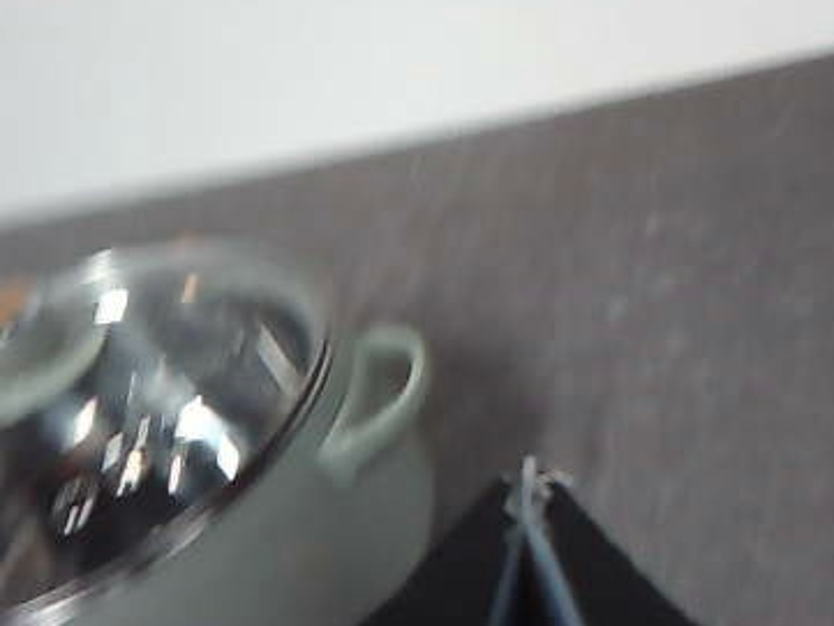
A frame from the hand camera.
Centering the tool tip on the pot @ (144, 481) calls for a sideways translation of 20 centimetres to the left.
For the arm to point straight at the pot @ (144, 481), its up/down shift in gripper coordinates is 20 centimetres down.
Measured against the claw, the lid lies left.
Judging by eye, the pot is 52 centimetres from the camera.
